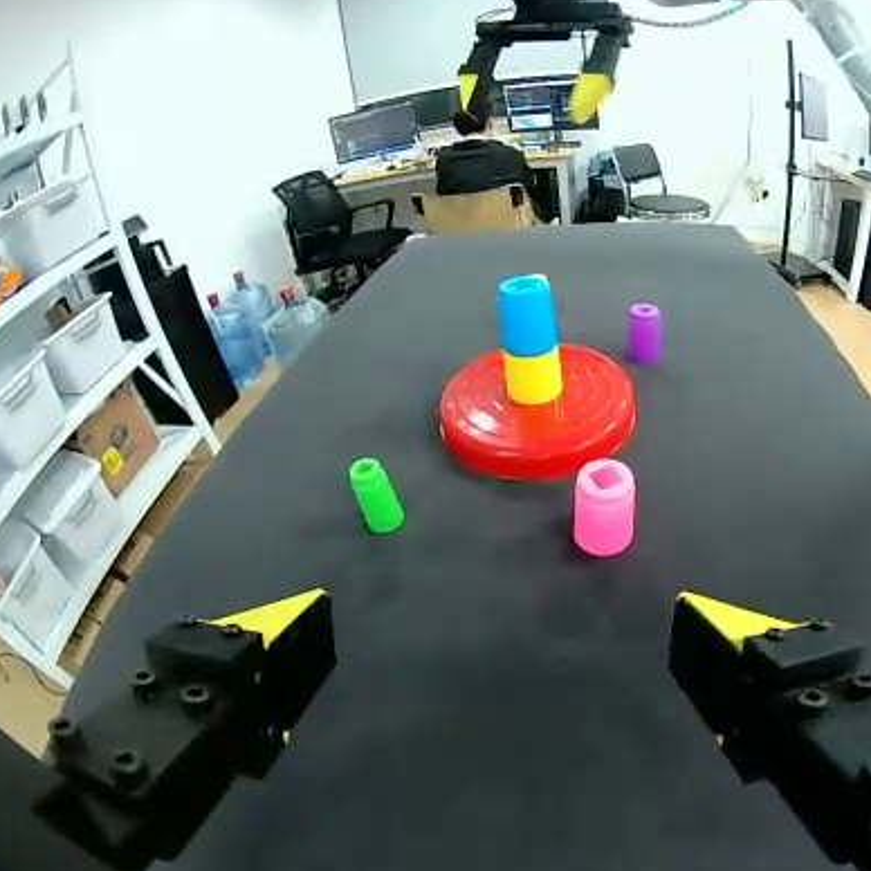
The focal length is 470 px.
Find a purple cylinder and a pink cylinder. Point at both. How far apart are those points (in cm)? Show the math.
Purple cylinder: pixel (645, 317), depth ≈ 43.9 cm
Pink cylinder: pixel (604, 490), depth ≈ 27.3 cm
Gap across the image ≈ 16.5 cm
Depth gap = 43.9 - 27.3 = 16.6 cm
Distance = √(gap across the image² + depth gap²) = √(16.5² + 16.6²) = 23.4 cm
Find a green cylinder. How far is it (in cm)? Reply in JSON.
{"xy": [371, 483], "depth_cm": 31.7}
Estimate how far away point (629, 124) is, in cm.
269.5
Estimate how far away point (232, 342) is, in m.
1.983
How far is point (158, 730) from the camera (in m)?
0.045
